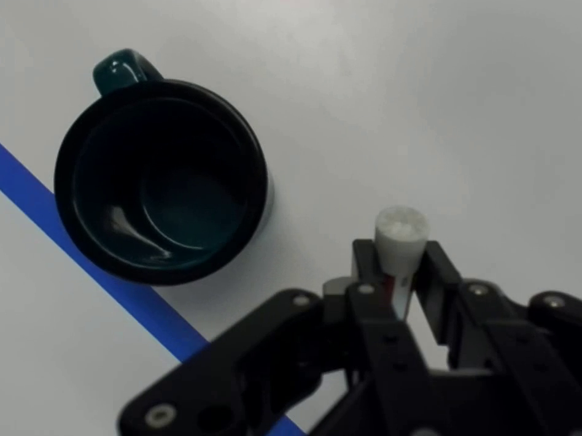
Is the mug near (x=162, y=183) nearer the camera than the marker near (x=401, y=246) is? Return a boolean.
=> False
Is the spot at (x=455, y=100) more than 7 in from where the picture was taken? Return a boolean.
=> True
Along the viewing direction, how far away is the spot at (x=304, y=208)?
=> It's roughly 0.314 m from the lens.
